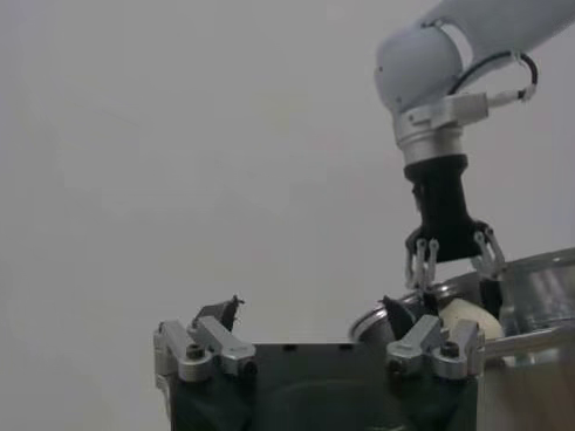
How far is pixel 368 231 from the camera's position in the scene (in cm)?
68.5

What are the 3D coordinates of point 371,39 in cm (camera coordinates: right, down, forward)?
(16.1, -33.5, 73.0)

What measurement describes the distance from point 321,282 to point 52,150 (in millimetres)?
505

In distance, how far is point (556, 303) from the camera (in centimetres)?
41.4

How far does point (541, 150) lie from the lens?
749 mm

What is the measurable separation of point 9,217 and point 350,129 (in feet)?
1.955

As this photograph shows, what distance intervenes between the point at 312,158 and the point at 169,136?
0.251 metres

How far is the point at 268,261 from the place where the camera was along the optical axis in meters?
0.662

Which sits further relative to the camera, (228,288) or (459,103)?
(228,288)

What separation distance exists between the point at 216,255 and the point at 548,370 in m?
0.521

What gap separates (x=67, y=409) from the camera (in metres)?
0.609

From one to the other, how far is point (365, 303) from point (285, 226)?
0.637ft

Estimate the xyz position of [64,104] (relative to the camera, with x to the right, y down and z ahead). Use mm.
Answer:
(-376, -187, 651)

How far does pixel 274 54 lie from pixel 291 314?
18.32 inches

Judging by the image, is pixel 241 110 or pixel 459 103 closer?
pixel 459 103

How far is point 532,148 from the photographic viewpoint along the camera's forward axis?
0.747 meters

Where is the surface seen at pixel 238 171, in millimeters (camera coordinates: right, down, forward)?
(-85, -76, 673)

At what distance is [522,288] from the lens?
16.76 inches

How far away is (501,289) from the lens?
0.432 meters

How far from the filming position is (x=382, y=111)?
0.716 meters
